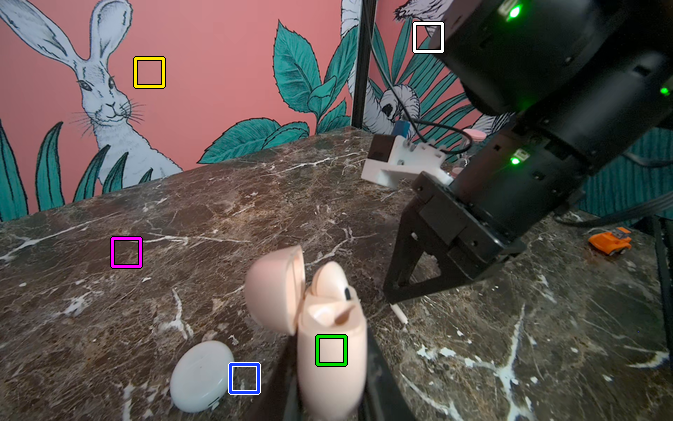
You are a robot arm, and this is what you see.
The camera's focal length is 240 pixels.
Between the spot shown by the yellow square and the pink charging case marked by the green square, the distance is fifty-eight centimetres.
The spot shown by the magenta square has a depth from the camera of thirty-three centimetres.
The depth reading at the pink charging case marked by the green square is six centimetres.
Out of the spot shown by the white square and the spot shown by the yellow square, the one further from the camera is the spot shown by the white square.
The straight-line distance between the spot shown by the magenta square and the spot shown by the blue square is twenty-five centimetres.
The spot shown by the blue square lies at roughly twenty-one centimetres from the camera.
